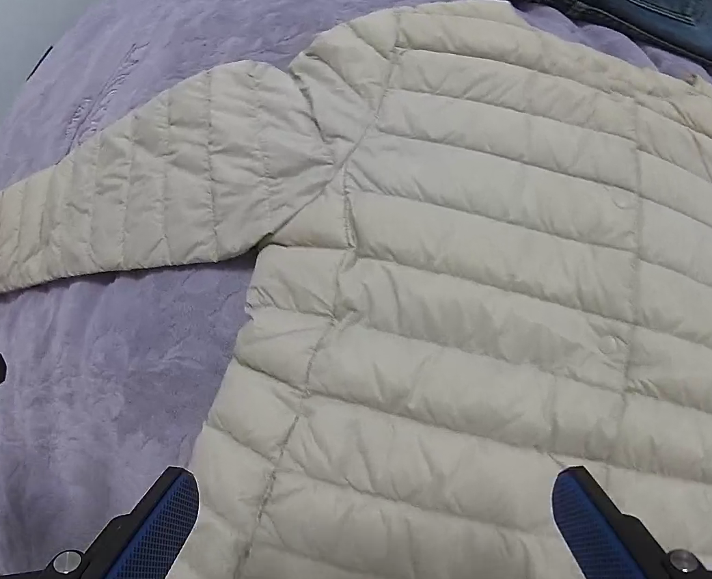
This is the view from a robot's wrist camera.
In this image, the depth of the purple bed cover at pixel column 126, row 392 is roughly 25.4 cm.
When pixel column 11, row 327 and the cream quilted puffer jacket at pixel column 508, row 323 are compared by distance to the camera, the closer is the cream quilted puffer jacket at pixel column 508, row 323.
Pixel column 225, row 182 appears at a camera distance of 26.4 cm.
